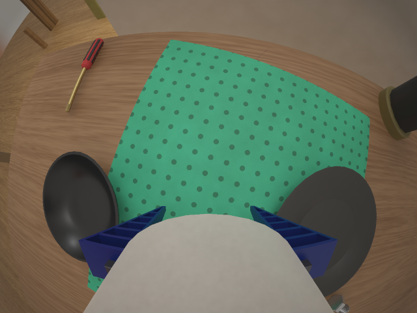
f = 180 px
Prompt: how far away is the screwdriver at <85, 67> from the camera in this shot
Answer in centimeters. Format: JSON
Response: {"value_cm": 17.8}

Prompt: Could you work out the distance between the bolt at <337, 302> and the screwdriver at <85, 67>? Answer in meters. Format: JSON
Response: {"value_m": 0.465}

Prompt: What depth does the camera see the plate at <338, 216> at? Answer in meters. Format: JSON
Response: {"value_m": 0.153}

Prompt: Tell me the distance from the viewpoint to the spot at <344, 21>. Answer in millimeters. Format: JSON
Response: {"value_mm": 260}

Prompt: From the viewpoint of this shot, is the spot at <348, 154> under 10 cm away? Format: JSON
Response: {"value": false}

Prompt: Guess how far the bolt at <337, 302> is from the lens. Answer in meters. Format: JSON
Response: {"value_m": 0.126}

